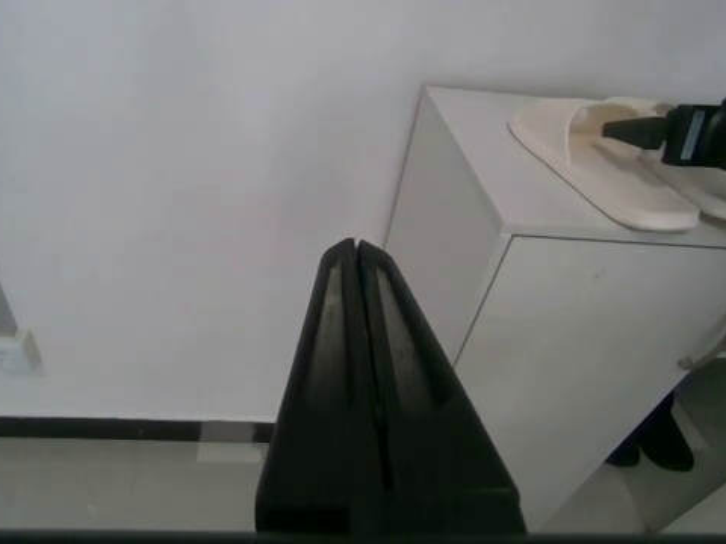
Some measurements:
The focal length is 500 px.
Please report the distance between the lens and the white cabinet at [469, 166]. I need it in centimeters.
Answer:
46.1
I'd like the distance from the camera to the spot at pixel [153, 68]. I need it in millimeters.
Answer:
558
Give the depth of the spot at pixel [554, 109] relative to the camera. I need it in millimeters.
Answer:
498
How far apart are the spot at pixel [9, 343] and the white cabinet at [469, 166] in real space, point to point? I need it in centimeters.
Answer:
76.0
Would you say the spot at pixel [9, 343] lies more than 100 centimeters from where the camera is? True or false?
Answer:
false
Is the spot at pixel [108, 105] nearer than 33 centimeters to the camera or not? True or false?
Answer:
false
